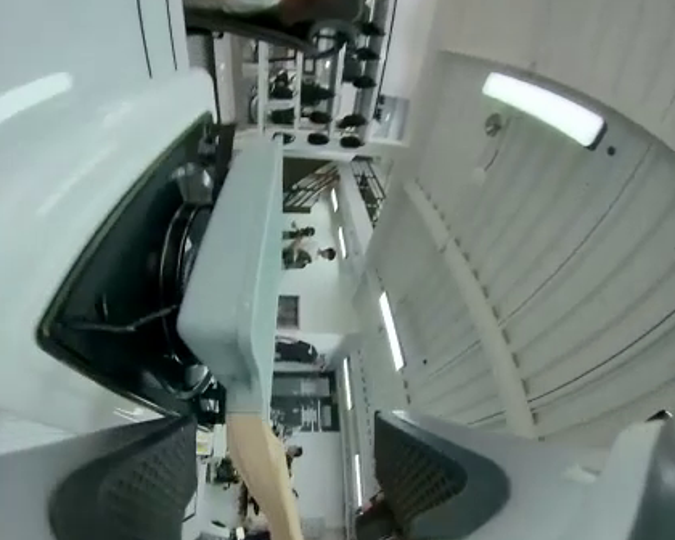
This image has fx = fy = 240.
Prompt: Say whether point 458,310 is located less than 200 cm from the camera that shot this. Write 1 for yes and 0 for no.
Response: 0

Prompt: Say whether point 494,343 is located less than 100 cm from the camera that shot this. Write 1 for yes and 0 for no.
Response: 0

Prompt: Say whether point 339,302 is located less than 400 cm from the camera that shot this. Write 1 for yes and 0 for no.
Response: 0

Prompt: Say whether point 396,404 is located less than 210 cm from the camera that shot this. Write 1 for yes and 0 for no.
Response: 0

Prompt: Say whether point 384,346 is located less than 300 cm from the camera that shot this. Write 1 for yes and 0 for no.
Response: 0

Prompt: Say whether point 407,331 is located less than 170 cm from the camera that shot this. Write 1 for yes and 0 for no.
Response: 0

